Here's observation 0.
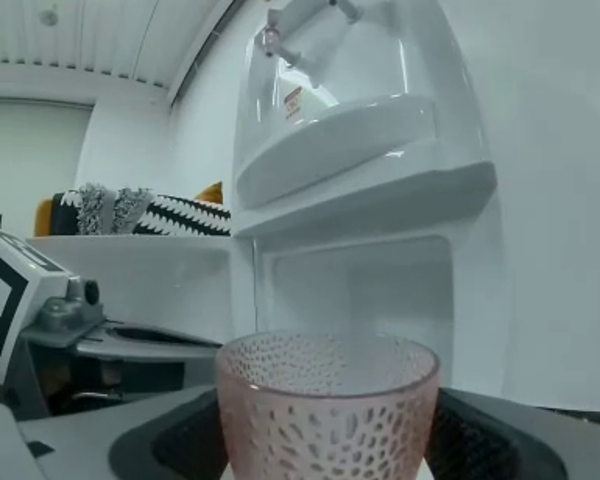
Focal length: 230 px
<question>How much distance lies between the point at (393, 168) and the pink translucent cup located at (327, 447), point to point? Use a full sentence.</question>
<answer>A straight line from the point at (393, 168) to the pink translucent cup located at (327, 447) would be 150 millimetres long.</answer>
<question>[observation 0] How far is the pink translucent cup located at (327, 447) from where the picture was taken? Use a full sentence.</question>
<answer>The camera is separated from the pink translucent cup located at (327, 447) by 55 millimetres.</answer>
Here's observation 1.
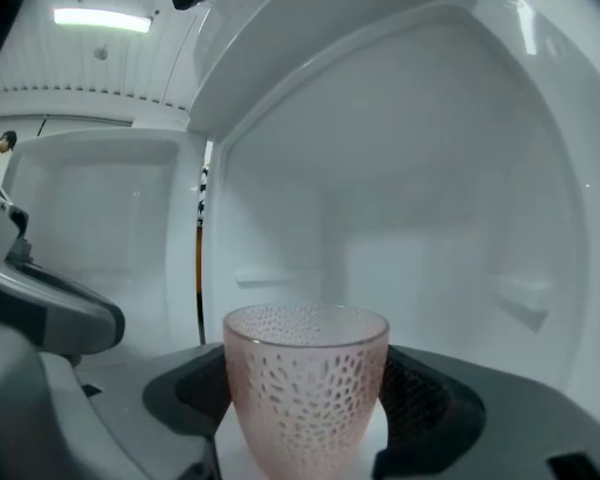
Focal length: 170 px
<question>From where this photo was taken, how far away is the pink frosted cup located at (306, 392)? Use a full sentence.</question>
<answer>The pink frosted cup located at (306, 392) is at a depth of 46 millimetres.</answer>
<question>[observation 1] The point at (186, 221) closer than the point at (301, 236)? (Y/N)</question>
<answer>Y</answer>
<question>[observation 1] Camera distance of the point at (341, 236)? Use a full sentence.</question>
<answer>The distance between the lens and the point at (341, 236) is 258 millimetres.</answer>
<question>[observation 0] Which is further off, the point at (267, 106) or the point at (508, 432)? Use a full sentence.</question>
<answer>Depth comparison of the point at (267, 106) and the point at (508, 432): the farther is the point at (267, 106).</answer>
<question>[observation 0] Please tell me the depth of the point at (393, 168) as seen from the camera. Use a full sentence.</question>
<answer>The picture puts the point at (393, 168) at a depth of 143 millimetres.</answer>
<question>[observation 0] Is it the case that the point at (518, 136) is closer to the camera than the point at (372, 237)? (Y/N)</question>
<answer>Y</answer>
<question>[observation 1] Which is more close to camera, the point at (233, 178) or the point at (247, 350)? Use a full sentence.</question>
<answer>Out of the point at (233, 178) and the point at (247, 350), closest to the camera is the point at (247, 350).</answer>
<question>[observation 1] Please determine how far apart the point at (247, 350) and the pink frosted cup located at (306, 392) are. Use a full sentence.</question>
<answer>In the real scene, the point at (247, 350) and the pink frosted cup located at (306, 392) are separated by 25 millimetres, point to point.</answer>
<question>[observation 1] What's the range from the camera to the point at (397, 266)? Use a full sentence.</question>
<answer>The camera is separated from the point at (397, 266) by 195 millimetres.</answer>
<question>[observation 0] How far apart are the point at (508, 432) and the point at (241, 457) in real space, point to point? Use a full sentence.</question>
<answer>From the point at (508, 432) to the point at (241, 457) it is 96 millimetres.</answer>
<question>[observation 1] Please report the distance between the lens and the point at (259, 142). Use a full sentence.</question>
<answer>Relative to the camera, the point at (259, 142) sits at a depth of 188 millimetres.</answer>
